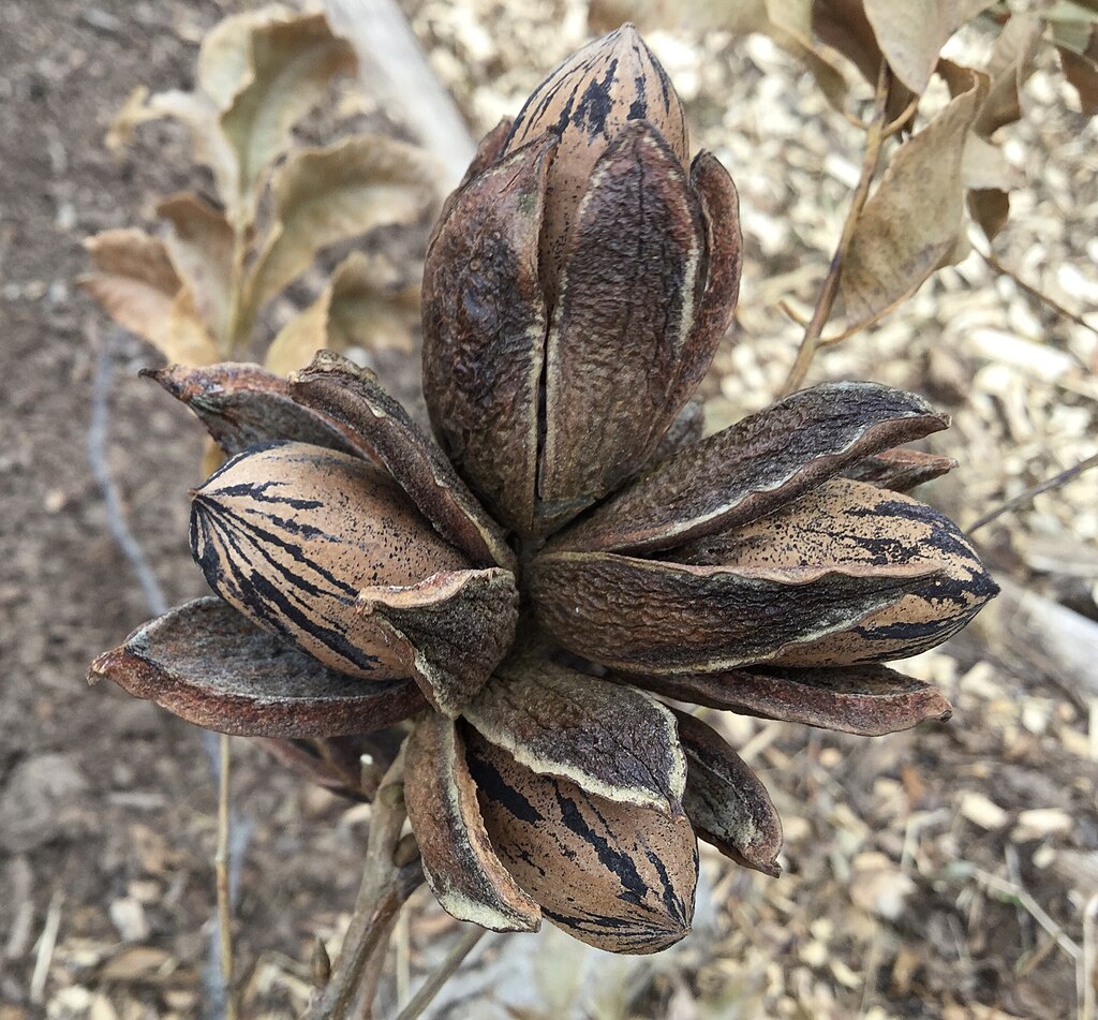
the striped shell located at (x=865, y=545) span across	2.1 cm.
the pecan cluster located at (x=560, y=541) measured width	10.2 cm.
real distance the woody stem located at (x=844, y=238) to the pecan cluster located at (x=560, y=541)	6.2 cm.
